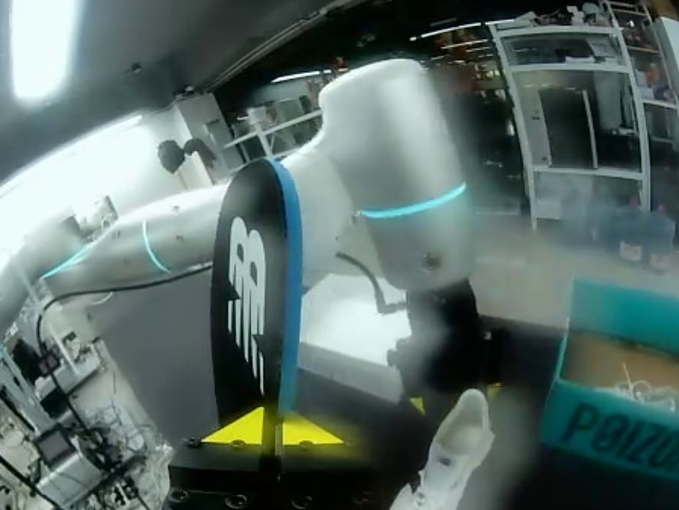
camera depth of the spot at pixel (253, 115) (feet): 13
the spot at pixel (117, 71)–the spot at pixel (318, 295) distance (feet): 16
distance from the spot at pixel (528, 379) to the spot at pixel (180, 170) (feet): 16
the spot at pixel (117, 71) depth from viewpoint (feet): 11
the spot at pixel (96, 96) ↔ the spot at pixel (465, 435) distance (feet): 17
